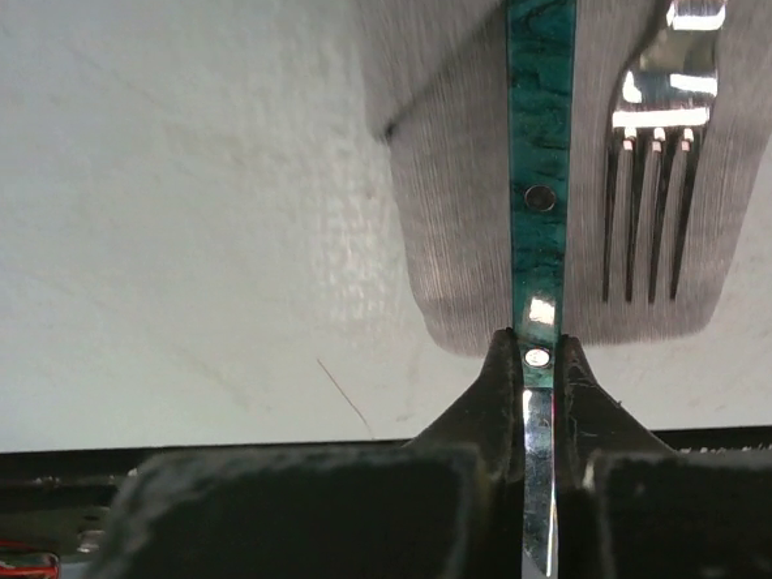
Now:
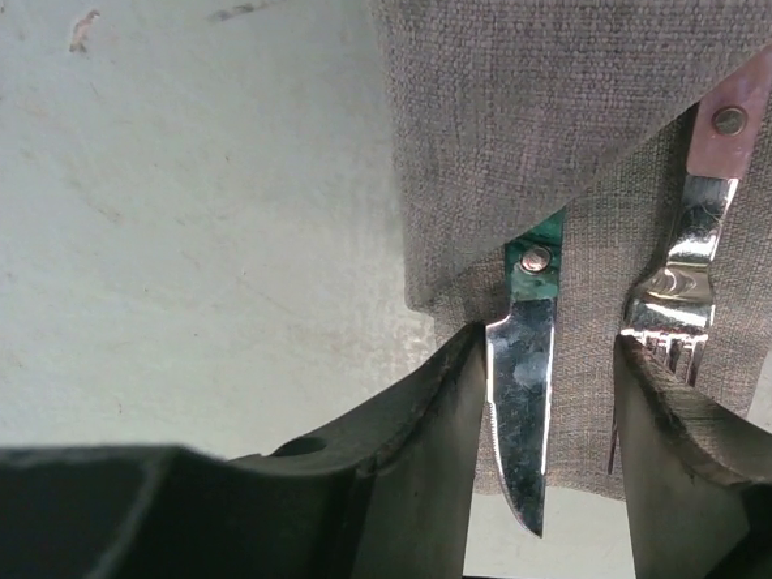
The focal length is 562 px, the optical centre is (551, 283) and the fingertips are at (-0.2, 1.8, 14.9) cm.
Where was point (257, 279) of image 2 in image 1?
[104, 52]
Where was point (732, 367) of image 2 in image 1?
[731, 165]
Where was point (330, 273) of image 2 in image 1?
[210, 39]
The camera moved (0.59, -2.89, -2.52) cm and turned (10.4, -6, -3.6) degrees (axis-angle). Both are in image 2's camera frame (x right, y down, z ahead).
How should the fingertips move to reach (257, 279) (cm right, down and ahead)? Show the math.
In image 1: (104, 52)
Lens distortion: small
Corrected for the turn = (104, 52) rotated by (-10.4, 6, 3.6) degrees = (224, 154)
Disparity in y = 154 - 279 = -125 px
Pixels from centre = 154 - 283 = -129 px
Depth = (focal length · move down - pixels from centre · move ahead) / disparity = (562 · (-2.89) - (-129) · (-2.52)) / (-125) = (-1624.18 - 325.08) / (-125) = -1949.26 / (-125) = 15.6 cm
Right of the camera = (x - centre x) · depth / focal length = (257 - 551) · 15.6 / 562 = -8.2 cm
Down from the camera = (y - centre y) · depth / focal length = (279 - 283) · 15.6 / 562 = -0.1 cm
Offset = (right, down, depth) - fingertips = (-8.2, -0.1, 15.6) - (-0.2, 1.8, 14.9) = (-8.0, -1.9, 0.7) cm
Between the fingers? no
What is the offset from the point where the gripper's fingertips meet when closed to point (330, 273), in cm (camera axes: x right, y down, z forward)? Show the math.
In image 1: (210, 39)
Lens distortion: small
Corrected for the turn = (210, 39) rotated by (-10.4, 6, 3.6) degrees = (314, 145)
Disparity in y = 145 - 273 = -128 px
Pixels from centre = 145 - 283 = -138 px
Depth = (focal length · move down - pixels from centre · move ahead) / disparity = (562 · (-2.89) - (-138) · (-2.52)) / (-128) = (-1624.18 - 347.76) / (-128) = -1971.94 / (-128) = 15.4 cm
Right of the camera = (x - centre x) · depth / focal length = (330 - 551) · 15.4 / 562 = -6.1 cm
Down from the camera = (y - centre y) · depth / focal length = (273 - 283) · 15.4 / 562 = -0.3 cm
Offset = (right, down, depth) - fingertips = (-6.1, -0.3, 15.4) - (-0.2, 1.8, 14.9) = (-5.9, -2.1, 0.5) cm
Between the fingers? no
